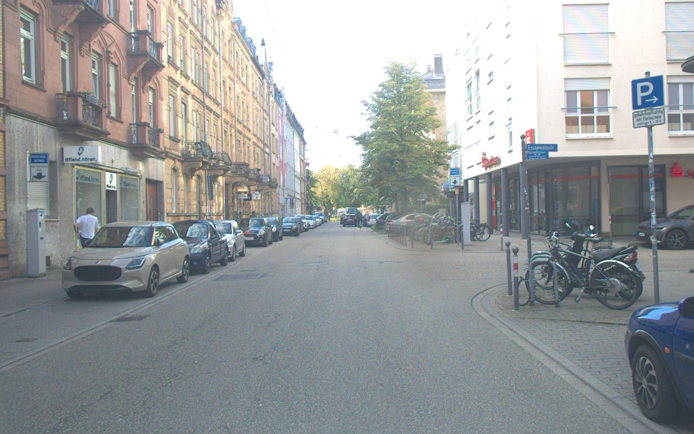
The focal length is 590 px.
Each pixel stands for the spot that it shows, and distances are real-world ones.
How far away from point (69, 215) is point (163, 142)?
804 cm

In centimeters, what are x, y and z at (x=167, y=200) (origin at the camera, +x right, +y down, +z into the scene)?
(-862, -78, 2860)

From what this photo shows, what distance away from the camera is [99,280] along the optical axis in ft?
37.9

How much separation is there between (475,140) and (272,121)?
41182 mm

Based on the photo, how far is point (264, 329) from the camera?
824 cm

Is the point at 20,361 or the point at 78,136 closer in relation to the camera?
the point at 20,361

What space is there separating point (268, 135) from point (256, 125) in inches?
390

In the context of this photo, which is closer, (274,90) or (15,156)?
(15,156)

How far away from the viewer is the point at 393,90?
44.6 meters

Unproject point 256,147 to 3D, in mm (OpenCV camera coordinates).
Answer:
(-8869, -6463, 58087)

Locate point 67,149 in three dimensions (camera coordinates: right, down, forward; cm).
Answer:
(-854, -197, 1828)

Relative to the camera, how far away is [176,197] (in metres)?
31.1

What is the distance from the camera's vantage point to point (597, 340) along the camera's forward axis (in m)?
7.17

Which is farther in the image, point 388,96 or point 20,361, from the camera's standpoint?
point 388,96

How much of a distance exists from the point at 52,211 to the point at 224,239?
5.11 m

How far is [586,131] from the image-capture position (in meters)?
23.5

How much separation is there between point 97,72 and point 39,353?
16.6 metres

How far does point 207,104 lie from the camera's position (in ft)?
125

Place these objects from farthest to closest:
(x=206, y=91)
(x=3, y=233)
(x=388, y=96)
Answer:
(x=388, y=96)
(x=206, y=91)
(x=3, y=233)

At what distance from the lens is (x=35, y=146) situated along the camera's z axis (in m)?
15.8

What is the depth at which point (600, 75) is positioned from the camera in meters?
23.2

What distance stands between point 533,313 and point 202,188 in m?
29.9

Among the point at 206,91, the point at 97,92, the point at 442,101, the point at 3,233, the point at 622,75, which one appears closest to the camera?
the point at 3,233
